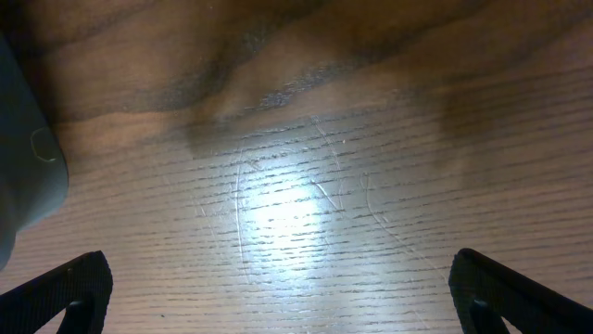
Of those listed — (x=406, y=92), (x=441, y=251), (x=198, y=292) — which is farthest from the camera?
(x=198, y=292)

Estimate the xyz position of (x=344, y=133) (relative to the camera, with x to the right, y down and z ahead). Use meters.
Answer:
(0.020, -0.013, 0.118)

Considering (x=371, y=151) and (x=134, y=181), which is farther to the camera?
(x=134, y=181)

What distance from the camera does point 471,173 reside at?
0.116 metres

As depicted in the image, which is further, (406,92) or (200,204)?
(200,204)

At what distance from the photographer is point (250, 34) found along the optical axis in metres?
0.110

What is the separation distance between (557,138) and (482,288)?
0.223ft

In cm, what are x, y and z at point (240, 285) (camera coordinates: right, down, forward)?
(-2.8, 6.4, 16.0)

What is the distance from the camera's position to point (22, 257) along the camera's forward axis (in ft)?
0.599

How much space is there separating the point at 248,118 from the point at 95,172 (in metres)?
0.086

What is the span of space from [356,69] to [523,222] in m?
0.092

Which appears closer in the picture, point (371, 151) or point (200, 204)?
point (371, 151)

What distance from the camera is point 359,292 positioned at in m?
0.148

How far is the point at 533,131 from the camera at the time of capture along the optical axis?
4.18 inches

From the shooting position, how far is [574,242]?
12.0 centimetres

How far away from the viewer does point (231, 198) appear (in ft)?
0.458

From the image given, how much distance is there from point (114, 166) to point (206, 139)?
0.052 metres

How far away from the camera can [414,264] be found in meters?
0.137

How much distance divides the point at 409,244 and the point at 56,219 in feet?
0.607

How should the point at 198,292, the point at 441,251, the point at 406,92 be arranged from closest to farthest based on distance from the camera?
the point at 406,92
the point at 441,251
the point at 198,292

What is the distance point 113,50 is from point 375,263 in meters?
0.146

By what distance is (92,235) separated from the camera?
0.541ft

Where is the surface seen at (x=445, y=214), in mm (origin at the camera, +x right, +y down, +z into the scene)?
(63, 20, 124)
